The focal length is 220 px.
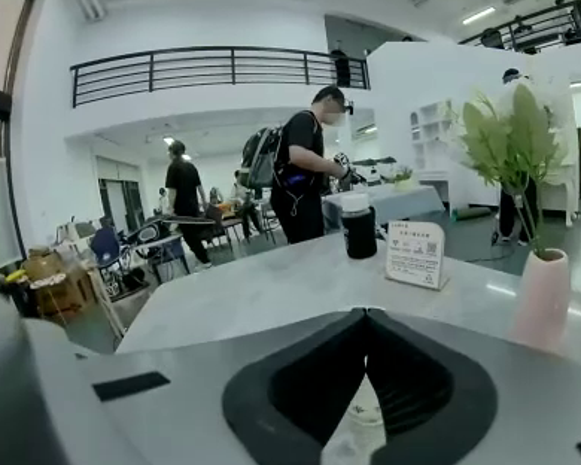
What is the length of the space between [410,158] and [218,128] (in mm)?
4094

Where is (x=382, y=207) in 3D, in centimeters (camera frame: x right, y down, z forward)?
(55.1, -14.5, 128.8)

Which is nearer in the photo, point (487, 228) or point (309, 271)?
point (309, 271)

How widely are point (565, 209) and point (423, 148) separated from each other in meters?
2.420

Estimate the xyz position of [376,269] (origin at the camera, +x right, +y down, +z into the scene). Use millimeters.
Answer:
(184, 85, 473)

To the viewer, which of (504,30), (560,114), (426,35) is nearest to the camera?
(560,114)

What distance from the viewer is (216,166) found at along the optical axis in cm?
503.0

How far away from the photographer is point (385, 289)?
386mm

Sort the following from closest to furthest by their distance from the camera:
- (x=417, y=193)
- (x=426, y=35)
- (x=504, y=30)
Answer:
(x=417, y=193) → (x=504, y=30) → (x=426, y=35)

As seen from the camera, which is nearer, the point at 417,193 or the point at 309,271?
the point at 309,271

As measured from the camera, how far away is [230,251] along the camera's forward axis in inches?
149.57

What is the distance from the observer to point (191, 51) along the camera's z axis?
345.2cm

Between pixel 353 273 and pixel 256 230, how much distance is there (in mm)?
4125

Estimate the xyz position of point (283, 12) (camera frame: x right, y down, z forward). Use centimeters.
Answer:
(-52.8, -460.1, 366.4)

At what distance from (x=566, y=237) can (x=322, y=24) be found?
597.7 cm

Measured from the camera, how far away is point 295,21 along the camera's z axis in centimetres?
375.7

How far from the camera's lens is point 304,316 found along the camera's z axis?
1.246ft

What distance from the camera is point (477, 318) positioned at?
234 mm

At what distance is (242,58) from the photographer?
369.0 centimetres

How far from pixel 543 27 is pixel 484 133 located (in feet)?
17.810

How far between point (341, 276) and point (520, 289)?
0.354 metres

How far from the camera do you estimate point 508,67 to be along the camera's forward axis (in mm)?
1561

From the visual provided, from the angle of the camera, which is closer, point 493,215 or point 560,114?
point 560,114
